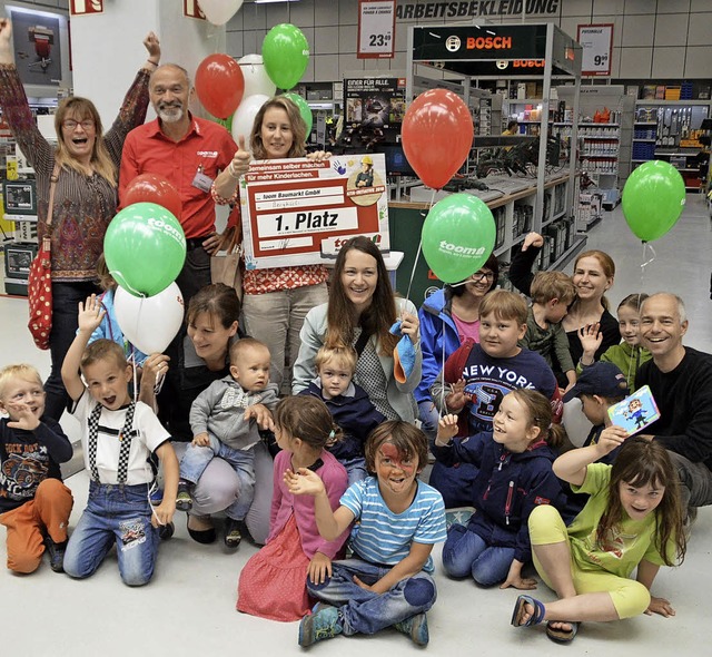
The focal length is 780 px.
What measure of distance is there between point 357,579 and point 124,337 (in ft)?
4.54

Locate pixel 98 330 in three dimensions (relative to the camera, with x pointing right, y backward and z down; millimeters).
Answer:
(-1028, -3117, 7)

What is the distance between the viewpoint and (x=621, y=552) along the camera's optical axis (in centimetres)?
242

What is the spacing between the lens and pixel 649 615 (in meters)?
2.49

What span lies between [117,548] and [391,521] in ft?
3.24

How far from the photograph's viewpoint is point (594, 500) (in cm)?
251

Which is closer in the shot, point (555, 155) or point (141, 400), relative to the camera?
point (141, 400)

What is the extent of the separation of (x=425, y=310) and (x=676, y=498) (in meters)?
1.47

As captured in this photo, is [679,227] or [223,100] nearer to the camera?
[223,100]

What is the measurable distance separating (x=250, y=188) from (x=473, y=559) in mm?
1746

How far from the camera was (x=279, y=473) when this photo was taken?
2.59 m

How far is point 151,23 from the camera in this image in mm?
4062

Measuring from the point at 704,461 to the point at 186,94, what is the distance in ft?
8.36

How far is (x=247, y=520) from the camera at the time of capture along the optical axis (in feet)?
9.50

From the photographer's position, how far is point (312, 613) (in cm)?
238

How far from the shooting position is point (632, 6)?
57.2ft

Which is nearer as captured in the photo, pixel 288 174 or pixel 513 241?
pixel 288 174

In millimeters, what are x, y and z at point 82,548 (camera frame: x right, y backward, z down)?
(-930, -2658, 748)

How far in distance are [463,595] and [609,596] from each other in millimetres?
485

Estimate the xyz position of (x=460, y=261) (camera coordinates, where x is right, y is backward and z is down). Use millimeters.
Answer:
(383, -2873, -248)

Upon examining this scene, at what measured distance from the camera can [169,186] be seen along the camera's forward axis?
3068mm

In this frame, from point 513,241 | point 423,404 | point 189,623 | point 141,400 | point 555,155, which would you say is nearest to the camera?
point 189,623

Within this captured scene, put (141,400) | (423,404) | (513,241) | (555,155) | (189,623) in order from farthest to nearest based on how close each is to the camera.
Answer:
(555,155) → (513,241) → (423,404) → (141,400) → (189,623)
